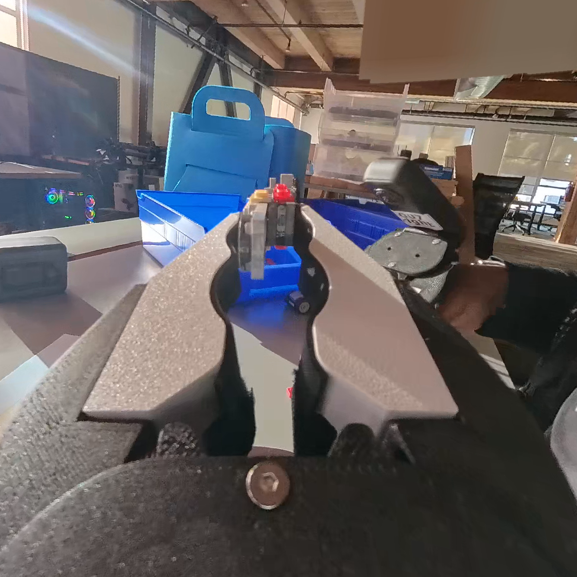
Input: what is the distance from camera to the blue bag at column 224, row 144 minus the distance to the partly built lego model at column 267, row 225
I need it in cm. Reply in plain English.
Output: The blue bag at column 224, row 144 is more remote from the camera than the partly built lego model at column 267, row 225 by 64.7 cm.
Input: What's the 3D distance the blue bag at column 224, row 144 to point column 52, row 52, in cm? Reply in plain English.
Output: In the real scene, the blue bag at column 224, row 144 and point column 52, row 52 are separated by 442.4 cm, point to point.
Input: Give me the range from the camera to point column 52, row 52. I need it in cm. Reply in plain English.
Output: Point column 52, row 52 sits 350.0 cm from the camera.
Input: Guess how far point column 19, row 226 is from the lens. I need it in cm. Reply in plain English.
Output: The depth of point column 19, row 226 is 289.3 cm.
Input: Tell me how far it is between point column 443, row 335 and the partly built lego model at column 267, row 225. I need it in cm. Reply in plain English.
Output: The straight-line distance between point column 443, row 335 and the partly built lego model at column 267, row 225 is 6.6 cm.
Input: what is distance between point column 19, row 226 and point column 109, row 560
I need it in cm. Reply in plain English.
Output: Point column 19, row 226 and point column 109, row 560 are 375.4 cm apart.
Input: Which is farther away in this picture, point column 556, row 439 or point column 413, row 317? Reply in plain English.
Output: Between point column 556, row 439 and point column 413, row 317, the one lying at greater depth is point column 556, row 439.
